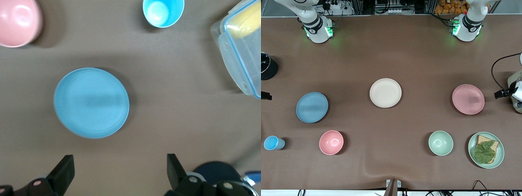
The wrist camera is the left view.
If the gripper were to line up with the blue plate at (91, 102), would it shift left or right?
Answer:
left
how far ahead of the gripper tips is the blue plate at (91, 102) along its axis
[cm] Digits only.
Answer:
28.0
